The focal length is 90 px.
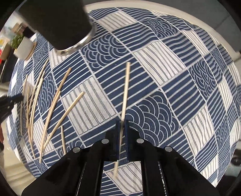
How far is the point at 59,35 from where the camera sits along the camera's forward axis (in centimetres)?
9.6

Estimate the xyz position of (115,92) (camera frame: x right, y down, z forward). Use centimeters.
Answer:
(-0.6, -1.1, 13.7)

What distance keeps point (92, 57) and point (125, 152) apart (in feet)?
0.546

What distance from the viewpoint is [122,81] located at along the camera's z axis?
0.138 m

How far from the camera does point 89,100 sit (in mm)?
138

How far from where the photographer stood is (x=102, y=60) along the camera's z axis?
0.146 meters

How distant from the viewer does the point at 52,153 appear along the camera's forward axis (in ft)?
0.425

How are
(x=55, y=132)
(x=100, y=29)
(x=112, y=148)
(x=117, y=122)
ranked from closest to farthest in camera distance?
(x=112, y=148), (x=117, y=122), (x=55, y=132), (x=100, y=29)

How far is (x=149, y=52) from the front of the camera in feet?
0.464

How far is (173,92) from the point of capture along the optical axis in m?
0.129

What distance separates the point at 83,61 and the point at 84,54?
1.6 centimetres

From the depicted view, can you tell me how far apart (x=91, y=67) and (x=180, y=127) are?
176 millimetres

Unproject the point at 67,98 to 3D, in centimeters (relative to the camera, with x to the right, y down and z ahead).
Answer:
(-9.1, -0.4, 14.2)

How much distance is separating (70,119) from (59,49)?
5.23 inches

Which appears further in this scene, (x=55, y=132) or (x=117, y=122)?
(x=55, y=132)

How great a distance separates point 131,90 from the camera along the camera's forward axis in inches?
5.32

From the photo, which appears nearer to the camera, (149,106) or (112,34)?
(149,106)
